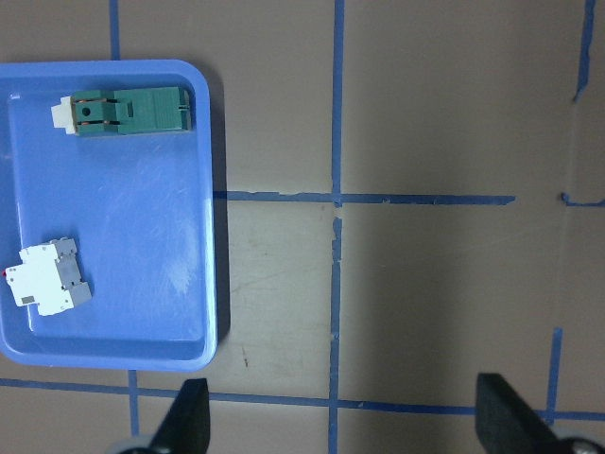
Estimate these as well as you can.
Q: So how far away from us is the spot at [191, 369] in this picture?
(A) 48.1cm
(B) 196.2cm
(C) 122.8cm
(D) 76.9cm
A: (A) 48.1cm
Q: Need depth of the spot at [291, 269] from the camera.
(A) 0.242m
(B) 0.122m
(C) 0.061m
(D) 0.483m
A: (D) 0.483m
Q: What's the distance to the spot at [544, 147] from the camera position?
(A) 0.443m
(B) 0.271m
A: (A) 0.443m
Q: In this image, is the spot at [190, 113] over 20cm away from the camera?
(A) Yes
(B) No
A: (A) Yes
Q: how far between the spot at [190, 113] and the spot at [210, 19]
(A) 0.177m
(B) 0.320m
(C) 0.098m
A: (C) 0.098m
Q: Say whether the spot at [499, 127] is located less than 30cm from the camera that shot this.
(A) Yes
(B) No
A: (B) No
